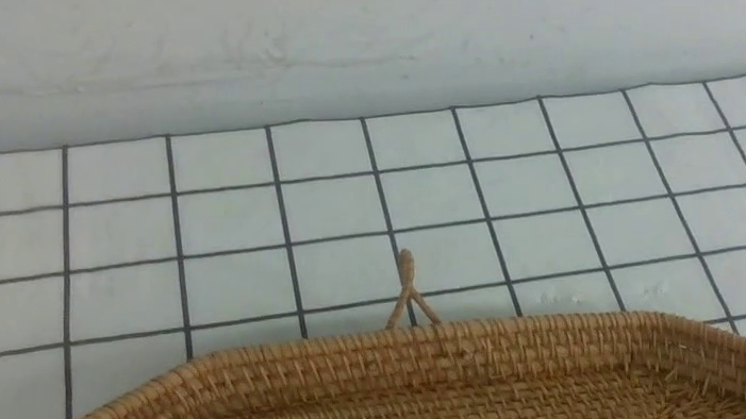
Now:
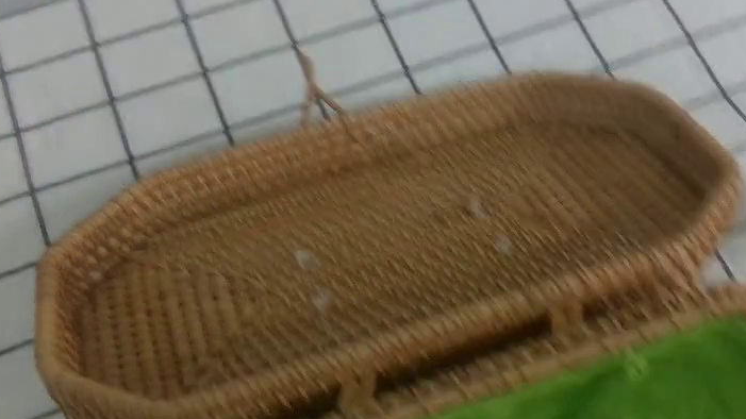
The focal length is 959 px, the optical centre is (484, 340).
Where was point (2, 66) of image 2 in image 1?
[68, 197]
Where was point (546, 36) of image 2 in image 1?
[664, 270]
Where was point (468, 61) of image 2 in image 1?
[578, 283]
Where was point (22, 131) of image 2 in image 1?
[73, 272]
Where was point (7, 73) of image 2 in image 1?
[72, 206]
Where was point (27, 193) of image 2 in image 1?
[60, 344]
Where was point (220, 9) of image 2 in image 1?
[317, 179]
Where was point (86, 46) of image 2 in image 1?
[165, 192]
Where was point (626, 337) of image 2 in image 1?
out of view
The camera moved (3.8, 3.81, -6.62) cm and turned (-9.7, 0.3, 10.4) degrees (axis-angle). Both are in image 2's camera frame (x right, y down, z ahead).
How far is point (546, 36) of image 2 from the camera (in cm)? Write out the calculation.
Same point in image 1: (664, 270)
Lens distortion: small
Corrected for the turn = (664, 270) rotated by (9.7, -0.3, -10.4) degrees = (633, 72)
Shift in x = 633 - 546 = 87 px
Pixels from centre = 633 - 484 = 149 px
Depth = (focal length · move right - pixels from centre · move ahead) / shift = (959 · 3.8 - 149 · (-6.62)) / 87 = (3644.2 - (-986.38)) / 87 = 4630.58 / 87 = 53.2 cm
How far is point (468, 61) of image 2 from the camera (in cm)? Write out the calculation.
Same point in image 1: (578, 283)
Lens distortion: small
Corrected for the turn = (578, 283) rotated by (9.7, -0.3, -10.4) degrees = (548, 102)
Shift in x = 548 - 468 = 80 px
Pixels from centre = 548 - 484 = 64 px
Depth = (focal length · move right - pixels from centre · move ahead) / shift = (959 · 3.8 - 64 · (-6.62)) / 80 = (3644.2 - (-423.68)) / 80 = 4067.88 / 80 = 50.8 cm
